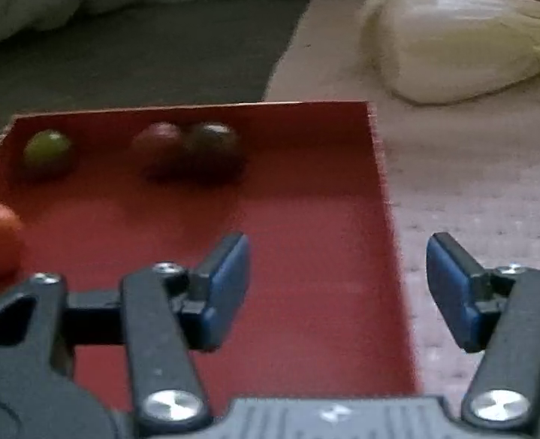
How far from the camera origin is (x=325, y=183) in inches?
12.83

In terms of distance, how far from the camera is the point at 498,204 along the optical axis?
1.014 ft

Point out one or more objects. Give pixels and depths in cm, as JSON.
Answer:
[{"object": "red tray", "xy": [300, 218], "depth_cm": 31.1}]

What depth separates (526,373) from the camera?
0.07m

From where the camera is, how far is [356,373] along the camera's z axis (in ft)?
0.80

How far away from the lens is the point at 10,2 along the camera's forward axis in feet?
1.31

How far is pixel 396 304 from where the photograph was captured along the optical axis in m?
0.24

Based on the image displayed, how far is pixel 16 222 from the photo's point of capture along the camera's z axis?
28.8cm

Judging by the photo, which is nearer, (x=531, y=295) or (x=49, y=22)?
(x=531, y=295)

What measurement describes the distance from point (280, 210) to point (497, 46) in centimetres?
18.8

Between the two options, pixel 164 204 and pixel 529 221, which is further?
pixel 164 204

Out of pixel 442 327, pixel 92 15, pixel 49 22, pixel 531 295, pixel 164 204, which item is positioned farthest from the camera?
pixel 92 15

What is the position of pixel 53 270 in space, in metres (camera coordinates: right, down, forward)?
(-0.121, 0.032, 0.296)

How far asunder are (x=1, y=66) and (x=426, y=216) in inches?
15.01

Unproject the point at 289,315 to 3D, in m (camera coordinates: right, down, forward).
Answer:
(0.009, 0.047, 0.269)

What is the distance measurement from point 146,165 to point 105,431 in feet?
0.93

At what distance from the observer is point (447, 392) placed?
9.27 inches

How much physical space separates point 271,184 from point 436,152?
107 millimetres
